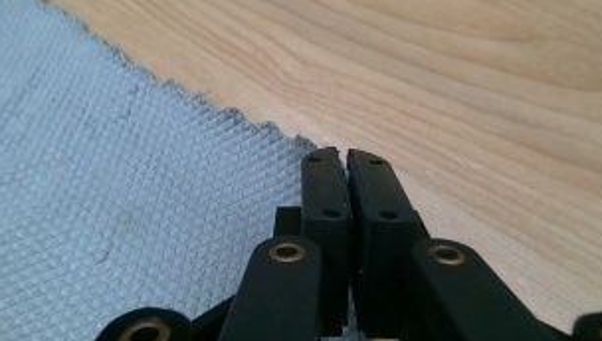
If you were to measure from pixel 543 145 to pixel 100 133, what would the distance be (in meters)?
0.140

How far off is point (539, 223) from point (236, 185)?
0.273ft

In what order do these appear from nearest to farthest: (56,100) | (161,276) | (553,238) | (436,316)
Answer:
1. (436,316)
2. (161,276)
3. (553,238)
4. (56,100)

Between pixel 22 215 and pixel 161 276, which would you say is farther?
pixel 22 215

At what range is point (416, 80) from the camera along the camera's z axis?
0.147 metres

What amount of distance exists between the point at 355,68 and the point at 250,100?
0.126 ft

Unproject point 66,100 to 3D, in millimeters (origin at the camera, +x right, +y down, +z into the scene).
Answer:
(-80, -24, 147)

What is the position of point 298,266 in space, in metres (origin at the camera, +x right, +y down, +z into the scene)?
(0.000, 0.015, 0.067)

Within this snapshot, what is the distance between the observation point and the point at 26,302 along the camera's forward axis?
110 millimetres

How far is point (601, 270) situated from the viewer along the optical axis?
110 millimetres

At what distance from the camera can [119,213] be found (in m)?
0.106

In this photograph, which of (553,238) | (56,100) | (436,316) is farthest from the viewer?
(56,100)

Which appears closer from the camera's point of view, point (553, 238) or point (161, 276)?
point (161, 276)

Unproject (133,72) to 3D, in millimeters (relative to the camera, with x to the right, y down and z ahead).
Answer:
(-59, -35, 153)

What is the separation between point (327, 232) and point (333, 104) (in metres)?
0.073

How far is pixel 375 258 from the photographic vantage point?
2.99 inches

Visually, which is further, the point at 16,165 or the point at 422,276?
the point at 16,165

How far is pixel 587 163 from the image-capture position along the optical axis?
0.127m

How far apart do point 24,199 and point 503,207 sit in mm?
139

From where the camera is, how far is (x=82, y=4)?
0.573ft

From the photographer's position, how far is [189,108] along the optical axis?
14.3 cm

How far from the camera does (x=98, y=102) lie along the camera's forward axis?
0.479 feet

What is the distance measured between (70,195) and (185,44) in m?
0.068
